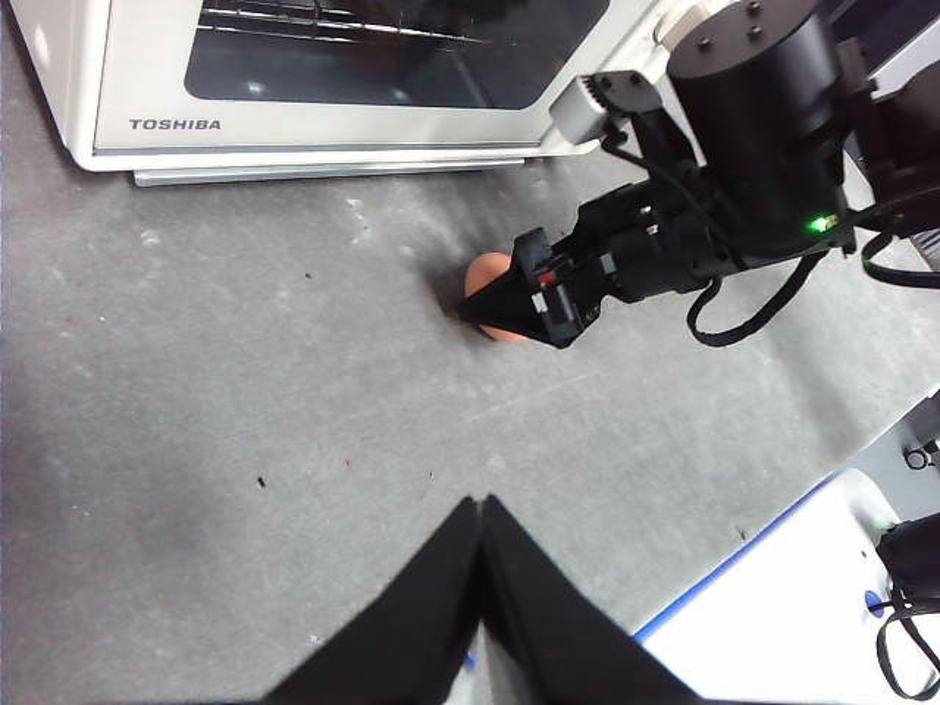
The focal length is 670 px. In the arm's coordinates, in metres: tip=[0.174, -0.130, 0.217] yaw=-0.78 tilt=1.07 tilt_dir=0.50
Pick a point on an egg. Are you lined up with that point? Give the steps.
Egg: pixel (491, 265)
Where the gripper would land if lowered straight down: (253, 699)
Gap right in the image ≈ 0.089 m
Gap up in the image ≈ 0.243 m
Image right, in the arm's axes = (cos(yaw), sin(yaw)) = (cos(-0.78), sin(-0.78)) = (0.711, -0.703)
Image up, in the arm's axes = (-sin(yaw), cos(yaw)) = (0.703, 0.711)
Move = gap right · image right + gap up · image up = 0.089 · (0.711, -0.703) + 0.243 · (0.703, 0.711) = (0.234, 0.110) m
New position = tip + move = (0.174, -0.130) + (0.234, 0.110) = (0.408, -0.020) m
Distance to move = √(0.234² + 0.110²) = 0.259 m
Lined up (within 0.02 m)? 0.259 ≥ 0.02, so no
